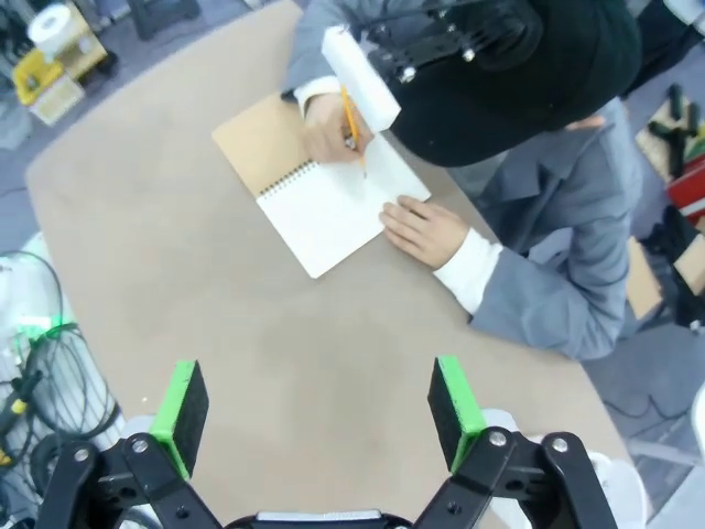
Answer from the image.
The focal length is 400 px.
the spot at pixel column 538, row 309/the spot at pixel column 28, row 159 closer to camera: spot at pixel column 538, row 309
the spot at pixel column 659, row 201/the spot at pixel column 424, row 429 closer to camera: spot at pixel column 424, row 429
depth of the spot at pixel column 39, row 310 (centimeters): 59.7
